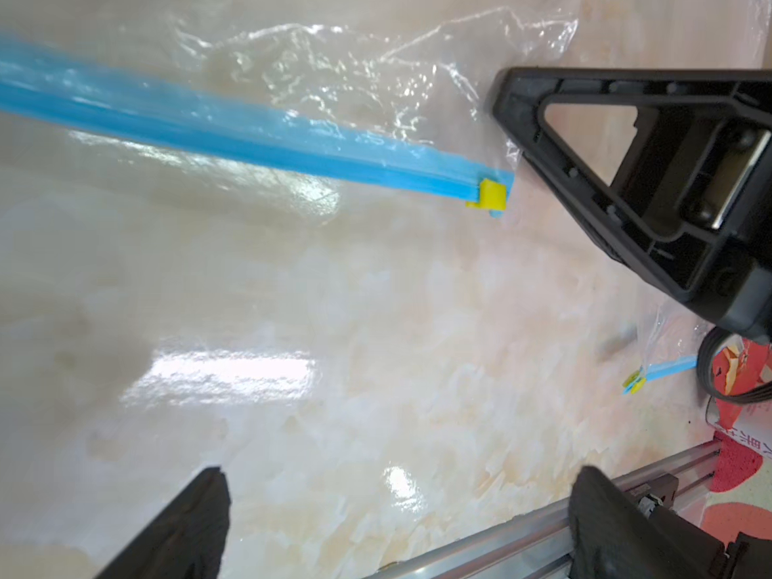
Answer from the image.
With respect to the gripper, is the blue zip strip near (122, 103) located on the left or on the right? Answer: left
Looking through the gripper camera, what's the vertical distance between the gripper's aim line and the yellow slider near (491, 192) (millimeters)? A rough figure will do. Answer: 18 millimeters up
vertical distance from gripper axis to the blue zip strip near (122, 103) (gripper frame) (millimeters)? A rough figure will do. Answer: 68 millimeters up
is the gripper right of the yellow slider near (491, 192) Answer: no
